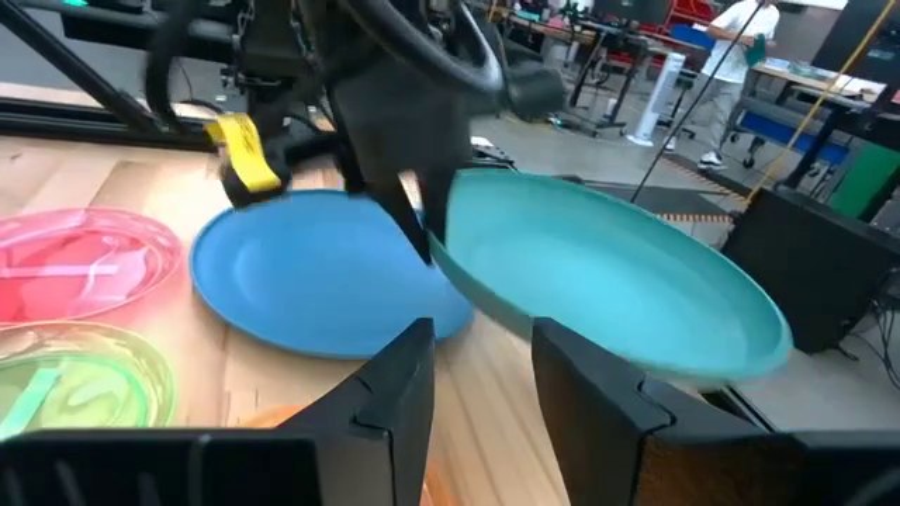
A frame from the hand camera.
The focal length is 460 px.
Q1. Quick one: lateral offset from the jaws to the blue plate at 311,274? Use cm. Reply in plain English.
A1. Compared with the fingertips, the blue plate at 311,274 sits off to the side by 13.3 cm to the left.

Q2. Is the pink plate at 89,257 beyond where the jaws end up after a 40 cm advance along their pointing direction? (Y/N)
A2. N.

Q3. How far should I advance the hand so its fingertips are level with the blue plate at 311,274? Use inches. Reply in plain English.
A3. Only counting the approach direction, the blue plate at 311,274 is forward of the fingertip plane by 11.1 in.

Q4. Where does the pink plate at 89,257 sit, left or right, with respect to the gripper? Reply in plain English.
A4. With respect to the fingers, the pink plate at 89,257 is located on the left.

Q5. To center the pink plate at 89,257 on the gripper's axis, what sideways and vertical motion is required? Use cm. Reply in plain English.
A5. To line the gripper up with the pink plate at 89,257 in its own frame, it should move 30.5 cm to the left and 7.7 cm down.

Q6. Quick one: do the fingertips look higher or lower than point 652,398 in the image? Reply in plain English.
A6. In the image, the fingertips appear higher than point 652,398.

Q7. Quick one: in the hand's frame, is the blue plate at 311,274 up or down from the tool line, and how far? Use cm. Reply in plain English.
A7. The TCP, moving up or down in the gripper's own frame to center on the blue plate at 311,274, needs to go 10.6 cm down.

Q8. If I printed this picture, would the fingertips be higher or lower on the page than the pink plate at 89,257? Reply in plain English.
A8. The fingertips are lower in the picture.

